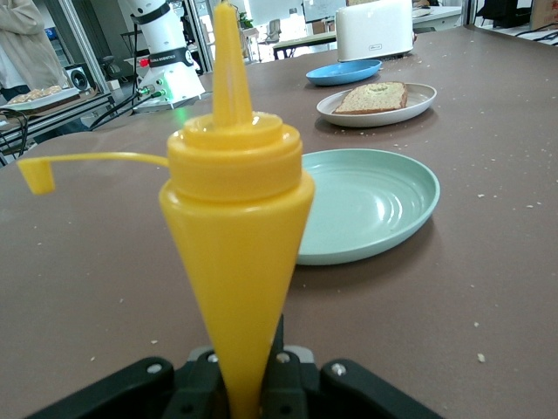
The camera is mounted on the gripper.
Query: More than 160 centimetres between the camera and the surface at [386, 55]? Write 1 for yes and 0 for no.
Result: 0
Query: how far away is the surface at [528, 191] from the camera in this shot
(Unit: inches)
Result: 12.0 inches.
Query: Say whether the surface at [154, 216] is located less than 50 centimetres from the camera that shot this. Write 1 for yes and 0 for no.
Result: 1
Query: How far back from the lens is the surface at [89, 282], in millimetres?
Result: 308 millimetres.
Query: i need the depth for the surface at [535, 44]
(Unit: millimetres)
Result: 833 millimetres.
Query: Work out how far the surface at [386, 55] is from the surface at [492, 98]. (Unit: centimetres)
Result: 58.1 centimetres.
